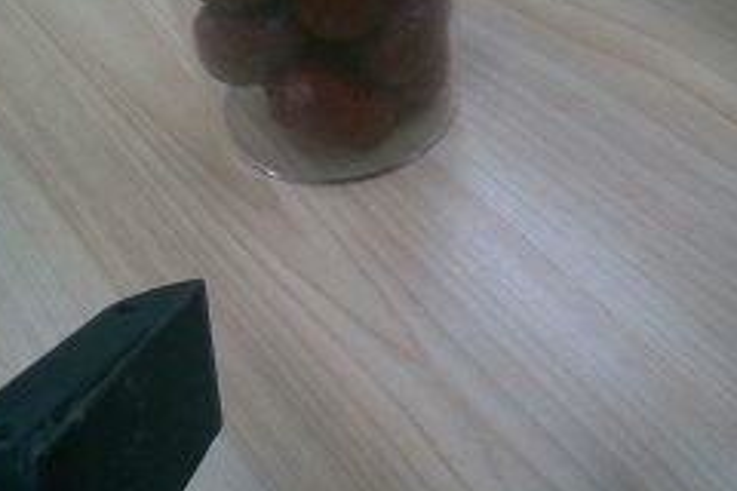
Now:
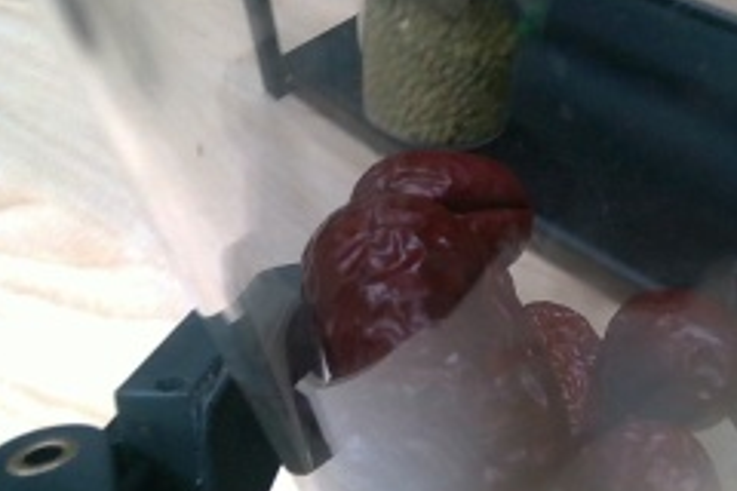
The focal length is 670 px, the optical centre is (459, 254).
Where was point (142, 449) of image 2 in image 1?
on the gripper
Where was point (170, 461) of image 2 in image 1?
on the gripper
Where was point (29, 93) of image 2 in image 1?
out of view
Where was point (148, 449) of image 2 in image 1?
on the gripper
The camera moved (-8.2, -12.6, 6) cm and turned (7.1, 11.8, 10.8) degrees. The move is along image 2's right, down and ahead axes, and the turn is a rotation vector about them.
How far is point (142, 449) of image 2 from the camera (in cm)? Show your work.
In image 1: it moves with the camera, so can't triangulate
Estimated depth ≈ 6.4 cm
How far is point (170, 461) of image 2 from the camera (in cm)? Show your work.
In image 1: it moves with the camera, so can't triangulate
Estimated depth ≈ 6.4 cm
